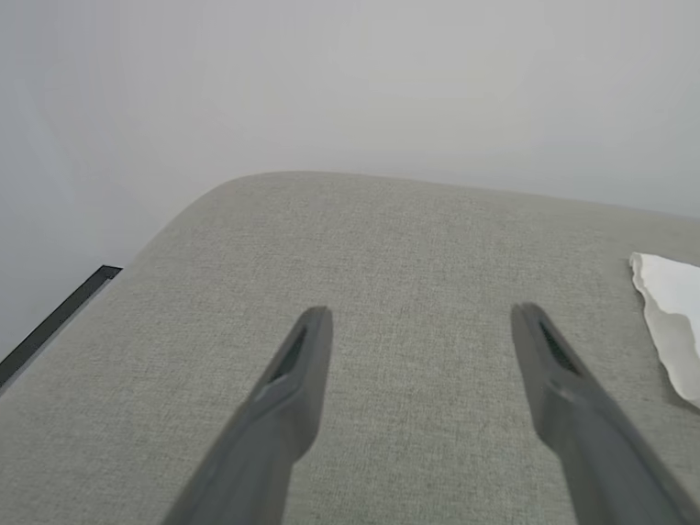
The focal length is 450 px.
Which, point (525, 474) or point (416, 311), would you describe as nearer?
point (525, 474)

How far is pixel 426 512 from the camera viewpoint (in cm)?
18.8

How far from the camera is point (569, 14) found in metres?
0.41

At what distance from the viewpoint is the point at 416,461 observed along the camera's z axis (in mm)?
205

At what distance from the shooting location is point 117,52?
1.856ft

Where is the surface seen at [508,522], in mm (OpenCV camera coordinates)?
(65, 108, 179)

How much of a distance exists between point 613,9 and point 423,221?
0.977 feet

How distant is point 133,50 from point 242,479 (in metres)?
0.61

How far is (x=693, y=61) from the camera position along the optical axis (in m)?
0.40

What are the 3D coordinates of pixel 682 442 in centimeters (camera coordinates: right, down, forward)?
(15.6, 8.7, 19.0)

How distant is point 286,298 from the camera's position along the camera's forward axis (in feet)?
0.99

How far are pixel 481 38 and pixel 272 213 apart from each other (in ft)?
0.94

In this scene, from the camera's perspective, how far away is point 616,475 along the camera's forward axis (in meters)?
0.06

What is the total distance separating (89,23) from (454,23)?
42.2 cm

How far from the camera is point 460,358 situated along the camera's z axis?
9.71 inches

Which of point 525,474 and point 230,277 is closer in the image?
point 525,474

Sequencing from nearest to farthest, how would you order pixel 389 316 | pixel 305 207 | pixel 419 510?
pixel 419 510
pixel 389 316
pixel 305 207
